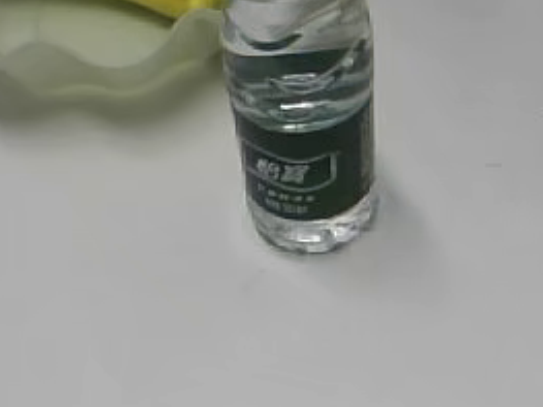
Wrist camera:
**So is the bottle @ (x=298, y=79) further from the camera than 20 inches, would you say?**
No.

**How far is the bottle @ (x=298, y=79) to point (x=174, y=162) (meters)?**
0.134 meters.

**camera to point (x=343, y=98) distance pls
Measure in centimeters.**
38.8 centimeters.

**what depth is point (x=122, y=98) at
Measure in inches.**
20.8 inches.

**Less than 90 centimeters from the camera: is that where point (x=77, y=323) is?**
Yes.

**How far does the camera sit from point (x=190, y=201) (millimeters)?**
477 millimeters.

